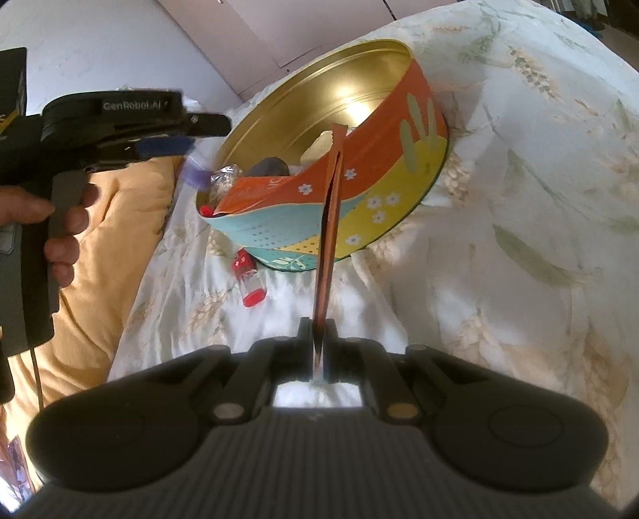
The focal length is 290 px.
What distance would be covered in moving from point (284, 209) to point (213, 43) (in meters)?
2.029

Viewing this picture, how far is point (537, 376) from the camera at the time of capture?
9.9cm

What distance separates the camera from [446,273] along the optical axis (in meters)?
0.161

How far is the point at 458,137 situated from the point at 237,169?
0.227 metres

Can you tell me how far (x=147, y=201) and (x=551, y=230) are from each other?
61.7 cm

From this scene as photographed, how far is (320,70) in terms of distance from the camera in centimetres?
33.7

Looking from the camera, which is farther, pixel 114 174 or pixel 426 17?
pixel 114 174

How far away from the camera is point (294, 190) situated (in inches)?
7.41

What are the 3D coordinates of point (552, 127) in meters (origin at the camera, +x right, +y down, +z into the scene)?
(0.182, -0.098, 0.159)

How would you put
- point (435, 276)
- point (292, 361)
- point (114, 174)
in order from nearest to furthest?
point (292, 361), point (435, 276), point (114, 174)

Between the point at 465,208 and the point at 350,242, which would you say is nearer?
the point at 465,208

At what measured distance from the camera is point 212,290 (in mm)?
316

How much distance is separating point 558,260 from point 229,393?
0.530 ft

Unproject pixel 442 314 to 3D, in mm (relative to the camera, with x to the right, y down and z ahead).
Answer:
(69, 33, 152)

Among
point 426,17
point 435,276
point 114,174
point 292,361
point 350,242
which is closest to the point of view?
point 292,361

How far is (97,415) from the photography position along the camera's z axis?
4.4 centimetres

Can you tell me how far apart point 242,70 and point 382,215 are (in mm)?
2001

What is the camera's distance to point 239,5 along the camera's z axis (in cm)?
130.0

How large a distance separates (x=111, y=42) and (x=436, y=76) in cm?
183.0

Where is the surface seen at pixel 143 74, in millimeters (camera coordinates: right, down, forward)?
(-990, -1032, 1267)

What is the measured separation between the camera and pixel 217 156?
0.359 meters

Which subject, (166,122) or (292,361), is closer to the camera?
(292,361)

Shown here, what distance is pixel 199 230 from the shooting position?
40.4 cm
